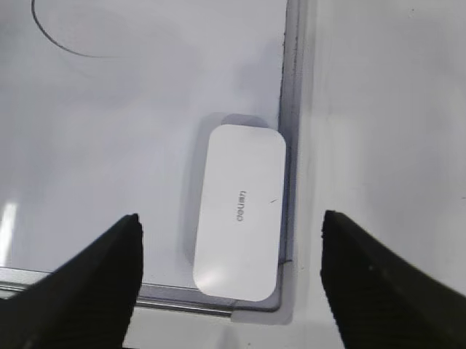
> Q: lateral offset of the white eraser at (242, 201) from the end effector's fingertips. (Unit: centimetres) Digits only. Count right as positive.
1.0
> In the direction the fingers point, how far is the white eraser at (242, 201) ahead of the jaws? (Unit: centimetres) Digits only.
13.0
